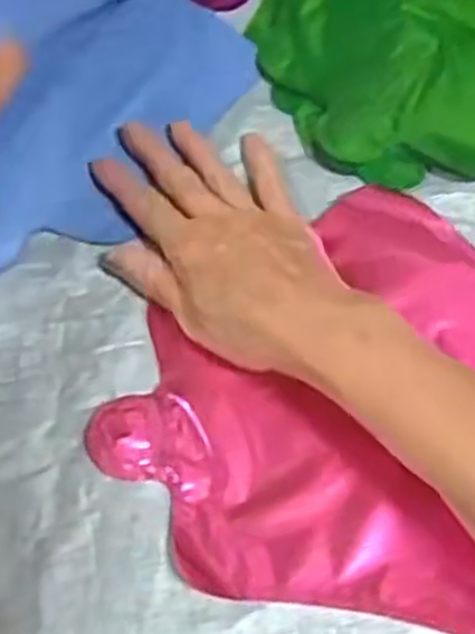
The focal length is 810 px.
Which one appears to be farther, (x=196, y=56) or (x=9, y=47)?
(x=196, y=56)

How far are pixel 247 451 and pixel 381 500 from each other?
0.070m

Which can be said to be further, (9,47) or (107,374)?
(107,374)

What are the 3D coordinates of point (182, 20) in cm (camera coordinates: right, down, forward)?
(-3.5, -19.0, 51.4)

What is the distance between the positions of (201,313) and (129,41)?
7.88 inches

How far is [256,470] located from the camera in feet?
1.341

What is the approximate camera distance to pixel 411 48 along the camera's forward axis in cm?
50.4

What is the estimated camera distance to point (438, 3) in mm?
520

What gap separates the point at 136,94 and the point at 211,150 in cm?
6.4

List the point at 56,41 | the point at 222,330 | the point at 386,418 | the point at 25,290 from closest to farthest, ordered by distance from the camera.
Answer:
the point at 386,418 < the point at 222,330 < the point at 25,290 < the point at 56,41

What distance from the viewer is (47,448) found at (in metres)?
0.413

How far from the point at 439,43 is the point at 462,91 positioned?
0.039 m

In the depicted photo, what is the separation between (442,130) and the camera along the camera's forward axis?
482 millimetres

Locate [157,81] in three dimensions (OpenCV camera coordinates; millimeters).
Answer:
(-49, -146, 496)

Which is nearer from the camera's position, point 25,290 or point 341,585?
point 341,585

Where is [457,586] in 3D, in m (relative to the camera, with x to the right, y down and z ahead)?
(0.104, 0.127, 0.386)

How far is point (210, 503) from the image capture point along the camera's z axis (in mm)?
402

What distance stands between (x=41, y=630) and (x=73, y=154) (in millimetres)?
254

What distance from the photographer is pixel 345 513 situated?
1.316 ft

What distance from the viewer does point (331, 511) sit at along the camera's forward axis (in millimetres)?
402

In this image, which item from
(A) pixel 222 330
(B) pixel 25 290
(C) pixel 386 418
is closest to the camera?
(C) pixel 386 418

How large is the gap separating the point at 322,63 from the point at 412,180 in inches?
3.83

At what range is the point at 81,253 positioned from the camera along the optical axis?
0.453 m
